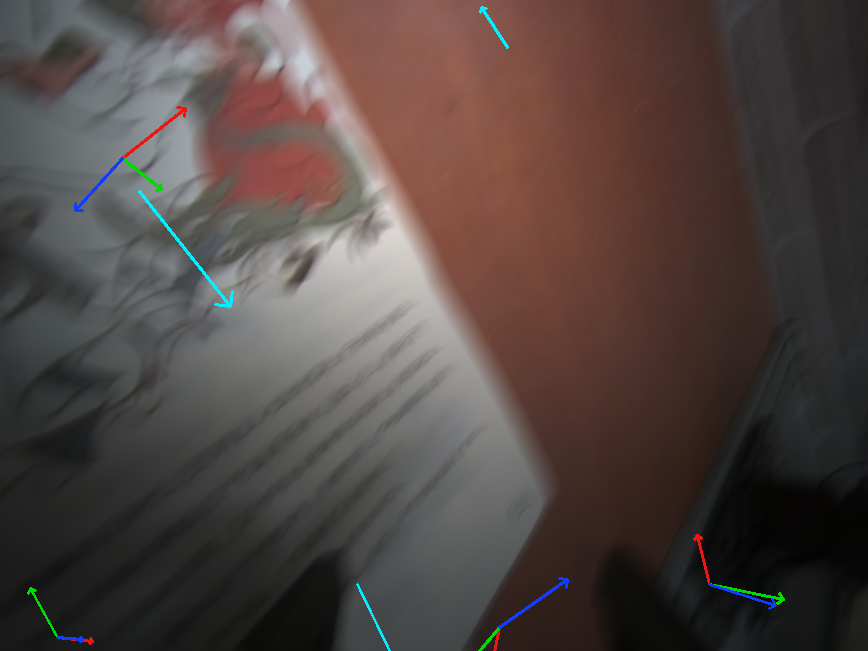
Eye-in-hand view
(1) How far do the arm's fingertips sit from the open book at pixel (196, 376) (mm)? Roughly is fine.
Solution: That's about 83 millimetres.
